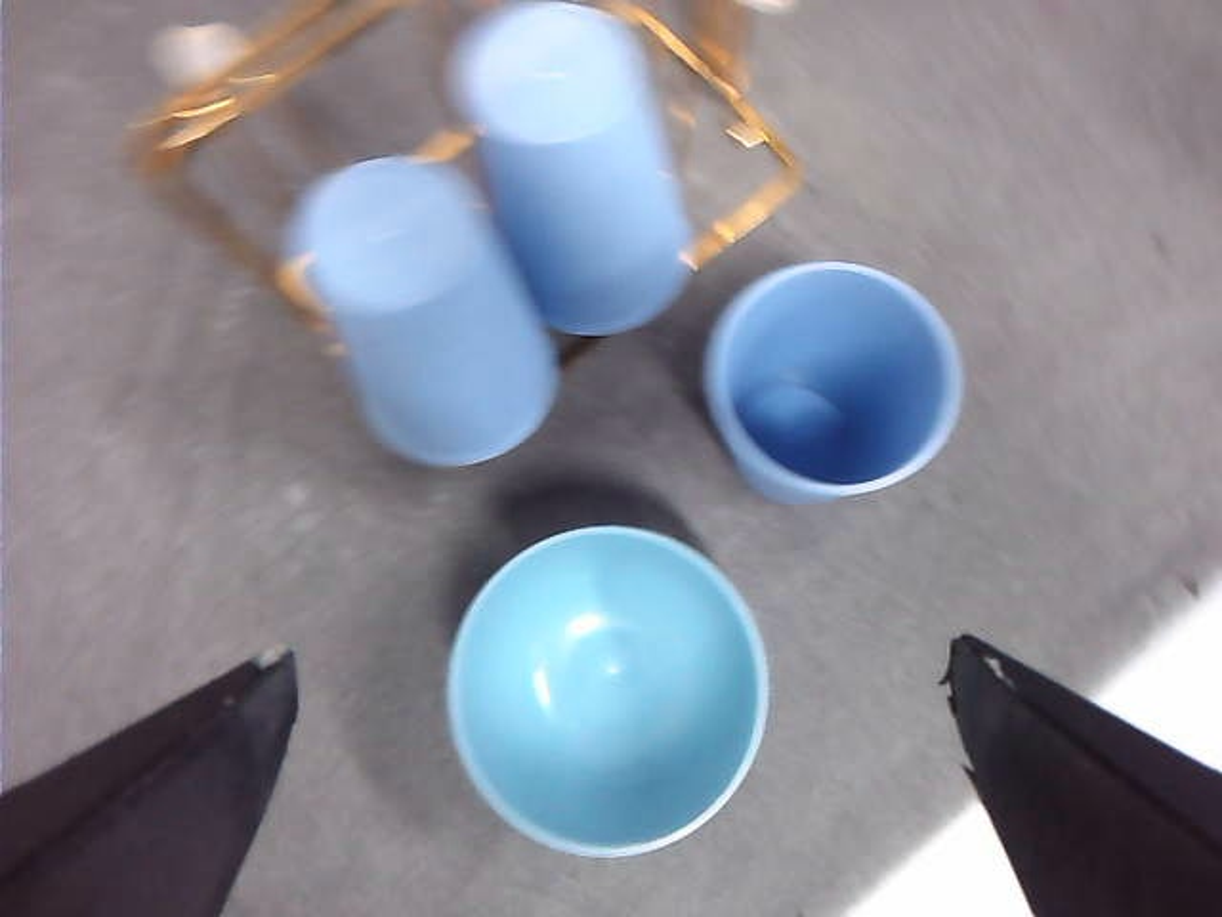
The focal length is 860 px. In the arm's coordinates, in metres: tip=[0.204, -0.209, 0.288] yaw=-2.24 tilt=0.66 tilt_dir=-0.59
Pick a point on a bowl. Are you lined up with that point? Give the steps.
Bowl: at (608, 669)
Spot straight below the gripper: (670, 703)
Error right in the image ≈ -0.027 m
Error up in the image ≈ 0.015 m
Image right, in the arm's axes = (cos(yaw), sin(yaw)) = (cos(-2.24), sin(-2.24)) = (-0.620, -0.784)
Image up, in the arm's axes = (-sin(yaw), cos(yaw)) = (0.784, -0.620)
Move = error right * image right + error up * image up = -0.027 * (-0.620, -0.784) + 0.015 * (0.784, -0.620) = (0.029, 0.012) m
New position = tip + move = (0.204, -0.209) + (0.029, 0.012) = (0.233, -0.197) m
Length of the move = sqrt(0.029^2 + 0.012^2) = 0.031 m
Lined up (within 0.02 m)? 0.031 >= 0.02, so no
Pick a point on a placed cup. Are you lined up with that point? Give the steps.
Placed cup: at (833, 373)
Spot straight below the gripper: (670, 703)
Error right in the image ≈ 0.074 m
Error up in the image ≈ 0.136 m
Image right, in the arm's axes = (cos(yaw), sin(yaw)) = (cos(-2.24), sin(-2.24)) = (-0.620, -0.784)
Image up, in the arm's axes = (-sin(yaw), cos(yaw)) = (0.784, -0.620)
Move = error right * image right + error up * image up = 0.074 * (-0.620, -0.784) + 0.136 * (0.784, -0.620) = (0.061, -0.142) m
New position = tip + move = (0.204, -0.209) + (0.061, -0.142) = (0.265, -0.351) m
Length of the move = sqrt(0.061^2 + (-0.142)^2) = 0.155 m
Lined up (within 0.02 m)? 0.155 >= 0.02, so no
